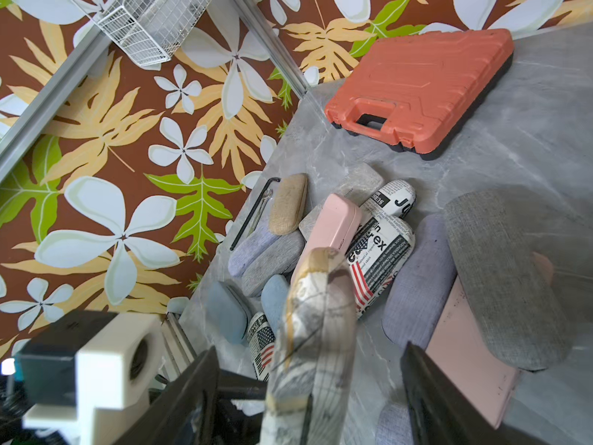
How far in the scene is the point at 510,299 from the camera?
0.672ft

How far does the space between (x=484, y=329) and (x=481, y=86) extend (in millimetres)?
313

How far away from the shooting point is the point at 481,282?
22.2 cm

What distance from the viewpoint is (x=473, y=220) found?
25.1 cm

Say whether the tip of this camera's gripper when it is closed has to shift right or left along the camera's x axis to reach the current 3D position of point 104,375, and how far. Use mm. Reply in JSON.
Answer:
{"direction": "left", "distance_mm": 84}

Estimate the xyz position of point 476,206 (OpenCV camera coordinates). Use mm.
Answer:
(189, -15, 257)

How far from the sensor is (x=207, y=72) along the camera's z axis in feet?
2.035

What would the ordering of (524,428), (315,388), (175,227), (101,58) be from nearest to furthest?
(315,388) < (524,428) < (101,58) < (175,227)

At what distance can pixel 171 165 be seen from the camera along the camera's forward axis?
0.610 metres

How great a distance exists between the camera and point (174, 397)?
7.2cm

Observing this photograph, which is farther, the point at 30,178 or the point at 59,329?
the point at 30,178

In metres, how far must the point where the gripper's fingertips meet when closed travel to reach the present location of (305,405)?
0.017

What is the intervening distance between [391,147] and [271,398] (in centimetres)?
41.2

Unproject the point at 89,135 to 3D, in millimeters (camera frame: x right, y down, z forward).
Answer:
(-408, -160, 502)

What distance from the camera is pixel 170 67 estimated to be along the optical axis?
1.863 ft

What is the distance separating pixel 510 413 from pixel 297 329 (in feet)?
0.865

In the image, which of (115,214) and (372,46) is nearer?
(372,46)

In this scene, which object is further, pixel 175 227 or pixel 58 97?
pixel 175 227

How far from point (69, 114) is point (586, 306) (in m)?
0.781

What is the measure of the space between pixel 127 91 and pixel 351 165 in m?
0.485

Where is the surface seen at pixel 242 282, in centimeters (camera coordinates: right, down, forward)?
(-10.7, 11.1, 49.8)

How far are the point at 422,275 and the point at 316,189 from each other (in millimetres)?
289

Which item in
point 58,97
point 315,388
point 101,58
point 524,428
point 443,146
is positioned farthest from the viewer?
point 101,58

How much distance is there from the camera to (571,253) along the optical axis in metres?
0.242

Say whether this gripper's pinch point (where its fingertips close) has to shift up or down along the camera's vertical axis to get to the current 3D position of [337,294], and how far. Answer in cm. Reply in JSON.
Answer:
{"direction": "up", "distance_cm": 2.4}

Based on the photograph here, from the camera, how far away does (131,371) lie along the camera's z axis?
0.118 m

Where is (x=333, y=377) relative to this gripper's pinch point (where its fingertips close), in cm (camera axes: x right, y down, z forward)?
(1.2, 0.6, 0.1)
